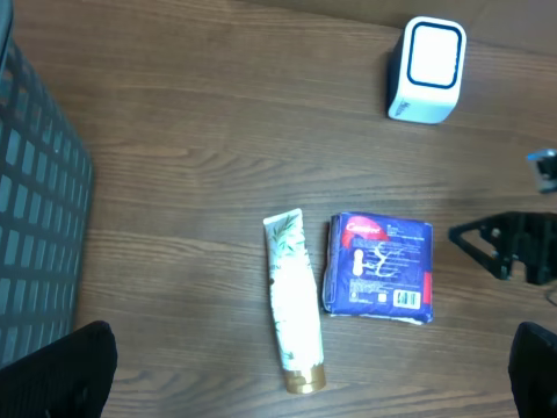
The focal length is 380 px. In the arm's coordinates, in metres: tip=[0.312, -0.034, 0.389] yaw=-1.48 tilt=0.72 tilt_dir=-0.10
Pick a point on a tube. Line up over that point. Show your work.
Tube: at (294, 292)
Going straight down, the gripper lands at: (254, 313)
Offset right in the image ≈ 0.043 m
Offset up in the image ≈ 0.025 m
Image right, in the arm's axes = (cos(yaw), sin(yaw)) = (cos(-1.48), sin(-1.48)) = (0.091, -0.996)
Image up, in the arm's axes = (-sin(yaw), cos(yaw)) = (0.996, 0.091)
Move = offset right * image right + offset up * image up = 0.043 * (0.091, -0.996) + 0.025 * (0.996, 0.091) = (0.029, -0.041) m
Goal = tip + move = (0.312, -0.034) + (0.029, -0.041) = (0.341, -0.075) m
Length of the move = sqrt(0.029^2 + (-0.041)^2) = 0.050 m
Lined up already (within 0.02 m)? 0.050 >= 0.02, so no
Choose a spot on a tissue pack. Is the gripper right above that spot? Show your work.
Tissue pack: at (378, 268)
Going straight down, the gripper lands at: (254, 313)
Offset right in the image ≈ 0.144 m
Offset up in the image ≈ 0.054 m
Image right, in the arm's axes = (cos(yaw), sin(yaw)) = (cos(-1.48), sin(-1.48)) = (0.091, -0.996)
Image up, in the arm's axes = (-sin(yaw), cos(yaw)) = (0.996, 0.091)
Move = offset right * image right + offset up * image up = 0.144 * (0.091, -0.996) + 0.054 * (0.996, 0.091) = (0.067, -0.139) m
Goal = tip + move = (0.312, -0.034) + (0.067, -0.139) = (0.379, -0.173) m
Length of the move = sqrt(0.067^2 + (-0.139)^2) = 0.154 m
Lined up (within 0.02 m)? 0.154 >= 0.02, so no
